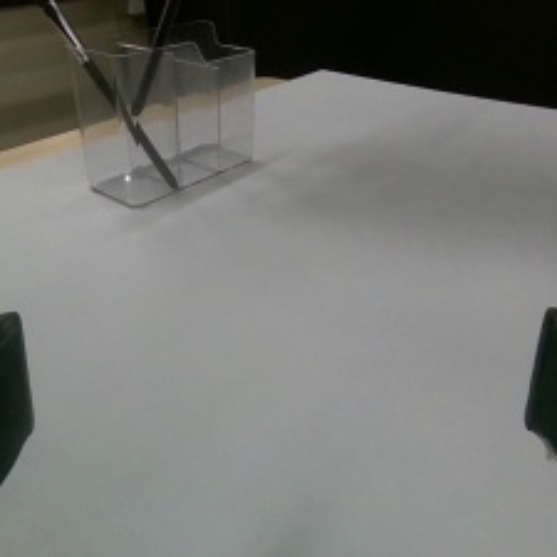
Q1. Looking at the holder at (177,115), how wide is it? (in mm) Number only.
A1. 130

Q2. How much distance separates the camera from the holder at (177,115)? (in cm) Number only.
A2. 36.3

